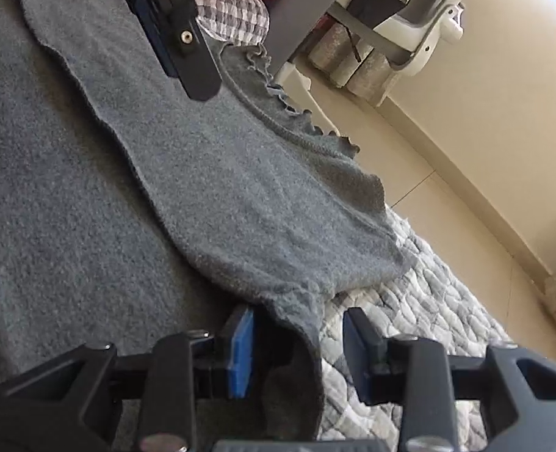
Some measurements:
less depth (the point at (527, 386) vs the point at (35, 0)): point at (527, 386)
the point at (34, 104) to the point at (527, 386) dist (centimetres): 21
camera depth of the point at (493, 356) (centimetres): 8
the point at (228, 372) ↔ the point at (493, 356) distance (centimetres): 5
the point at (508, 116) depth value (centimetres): 191
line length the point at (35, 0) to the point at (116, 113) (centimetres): 12
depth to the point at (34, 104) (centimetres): 18
